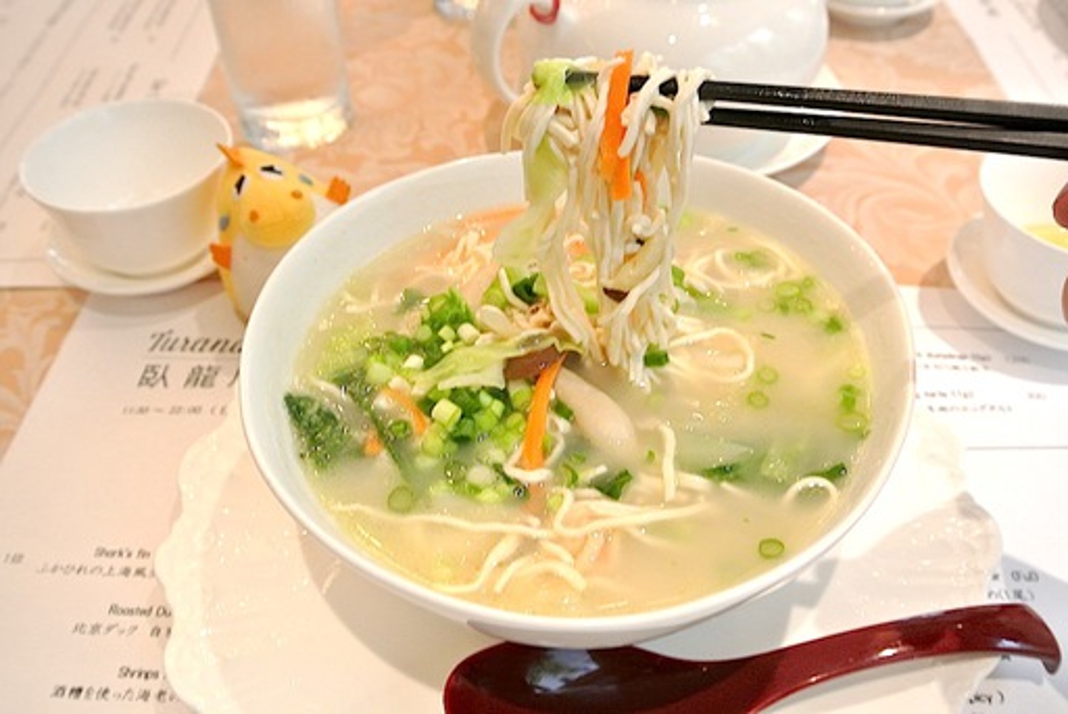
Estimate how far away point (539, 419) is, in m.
0.302
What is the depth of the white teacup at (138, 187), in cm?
43.9
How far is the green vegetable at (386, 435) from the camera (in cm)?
31.1
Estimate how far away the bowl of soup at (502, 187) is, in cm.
30.8
